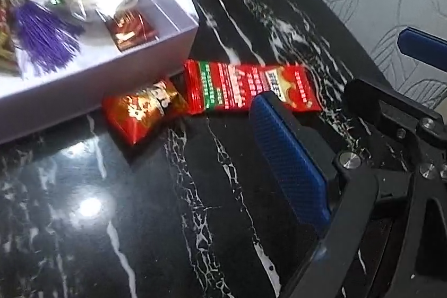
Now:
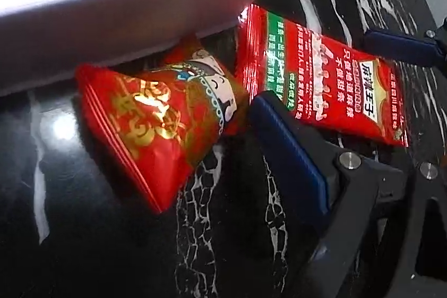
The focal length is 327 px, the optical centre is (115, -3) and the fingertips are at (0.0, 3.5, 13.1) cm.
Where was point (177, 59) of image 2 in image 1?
[144, 86]
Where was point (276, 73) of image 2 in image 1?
[208, 89]
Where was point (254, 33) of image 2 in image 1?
[193, 72]
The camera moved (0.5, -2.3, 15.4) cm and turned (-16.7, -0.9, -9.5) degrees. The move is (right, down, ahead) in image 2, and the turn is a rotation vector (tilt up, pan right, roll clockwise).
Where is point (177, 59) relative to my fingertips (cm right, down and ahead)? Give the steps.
Same point in image 1: (144, 86)
Lens distortion: too large to triangulate
Depth ≈ 12.7 cm
Right of the camera = (x − centre x) × depth ÷ focal length = (177 − 115) × 12.7 ÷ 327 = 2.4 cm
Down from the camera = (y − centre y) × depth ÷ focal length = (59 − (-3)) × 12.7 ÷ 327 = 2.4 cm
Offset = (right, down, depth) − fingertips = (2.4, 2.4, 12.7) − (0.0, 3.5, 13.1) = (2.4, -1.1, -0.4) cm
Would closing now pinch that exact spot? maybe
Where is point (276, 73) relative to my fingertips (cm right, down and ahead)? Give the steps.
Same point in image 1: (208, 89)
Lens distortion: too large to triangulate
Depth ≈ 13.5 cm
Right of the camera ≈ 7.4 cm
Down from the camera ≈ 3.5 cm
Offset = (right, down, depth) − fingertips = (7.4, 3.5, 13.5) − (0.0, 3.5, 13.1) = (7.4, 0.0, 0.4) cm
Would closing now pinch that exact spot? no
